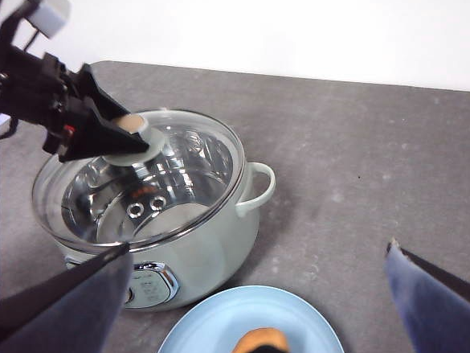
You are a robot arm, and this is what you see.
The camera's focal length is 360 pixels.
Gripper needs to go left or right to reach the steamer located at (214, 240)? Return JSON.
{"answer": "left"}
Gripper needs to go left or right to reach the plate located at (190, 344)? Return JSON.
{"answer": "left"}
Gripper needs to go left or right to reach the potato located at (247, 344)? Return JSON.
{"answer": "left"}
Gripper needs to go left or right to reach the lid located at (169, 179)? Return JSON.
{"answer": "left"}
